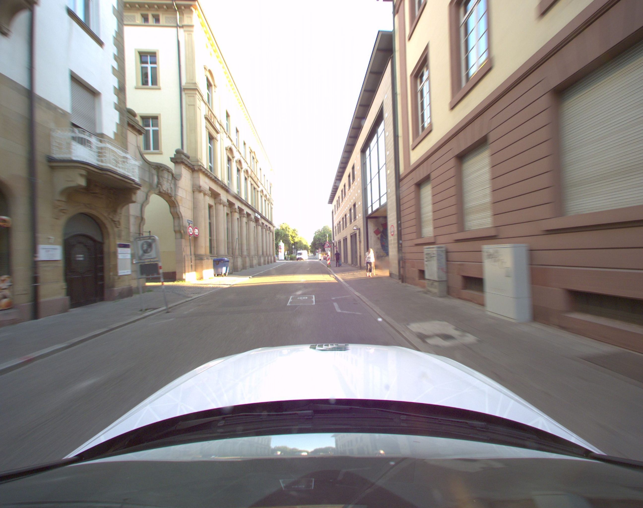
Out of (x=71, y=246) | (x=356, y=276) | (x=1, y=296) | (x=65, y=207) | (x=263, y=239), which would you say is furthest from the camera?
(x=263, y=239)

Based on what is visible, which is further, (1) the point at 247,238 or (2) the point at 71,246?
(1) the point at 247,238

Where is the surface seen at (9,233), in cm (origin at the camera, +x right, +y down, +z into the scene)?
(-782, -47, 595)

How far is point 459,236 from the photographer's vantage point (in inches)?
264

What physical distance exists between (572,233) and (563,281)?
79 centimetres

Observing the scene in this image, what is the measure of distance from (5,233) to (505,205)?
38.4 ft

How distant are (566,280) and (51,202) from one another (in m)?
12.0

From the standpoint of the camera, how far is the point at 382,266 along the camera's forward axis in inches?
766

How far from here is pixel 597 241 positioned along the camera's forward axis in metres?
3.52

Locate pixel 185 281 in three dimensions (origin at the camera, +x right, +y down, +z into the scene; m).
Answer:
(-8.21, 1.69, 14.06)

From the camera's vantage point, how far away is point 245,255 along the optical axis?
84.7 ft

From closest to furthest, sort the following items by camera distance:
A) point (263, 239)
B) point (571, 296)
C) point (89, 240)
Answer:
point (571, 296)
point (89, 240)
point (263, 239)

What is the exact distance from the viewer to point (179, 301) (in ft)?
29.3

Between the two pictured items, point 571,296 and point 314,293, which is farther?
point 314,293

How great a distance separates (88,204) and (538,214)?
39.5 feet

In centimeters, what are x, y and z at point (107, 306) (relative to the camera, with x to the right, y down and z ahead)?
(-710, 172, 782)

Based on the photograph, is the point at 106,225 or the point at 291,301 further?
the point at 106,225

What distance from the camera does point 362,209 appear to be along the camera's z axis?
64.4 ft

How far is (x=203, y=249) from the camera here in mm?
15633

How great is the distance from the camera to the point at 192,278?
14.6 m

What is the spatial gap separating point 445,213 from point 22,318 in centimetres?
1155

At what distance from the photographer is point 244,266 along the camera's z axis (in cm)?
2571

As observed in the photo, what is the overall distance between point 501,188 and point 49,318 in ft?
37.6
